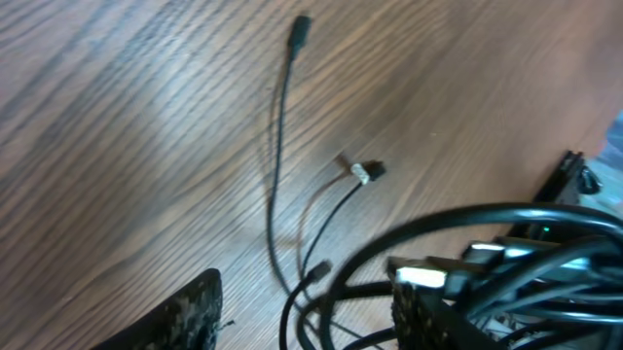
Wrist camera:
Which direction, left or right, aligns the end effector with the small white-tipped connector at column 362, row 173?
Right
What's the forward offset of the small white-tipped connector at column 362, row 173 from the fingertips along the tool axis? A rough figure will do.
Around 8 in
